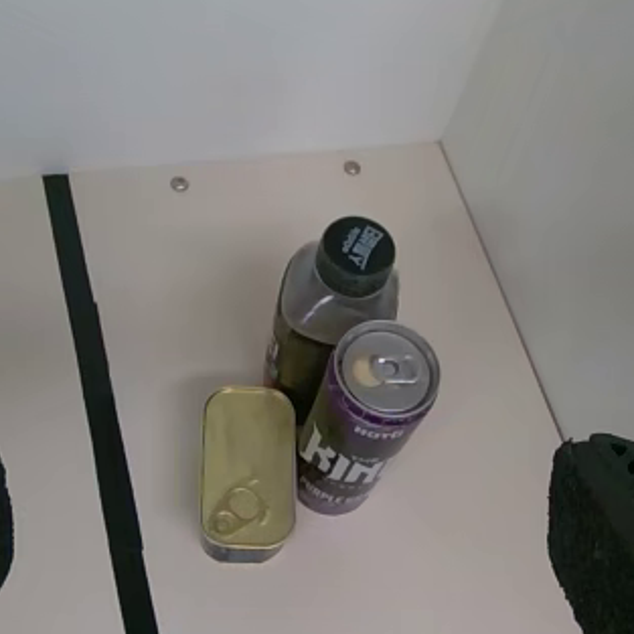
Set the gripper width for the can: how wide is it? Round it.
Approximately 0.05 meters.
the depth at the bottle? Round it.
Approximately 0.43 meters.
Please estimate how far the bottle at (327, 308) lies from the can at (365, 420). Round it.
Approximately 0.07 meters.
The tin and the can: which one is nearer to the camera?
The can.
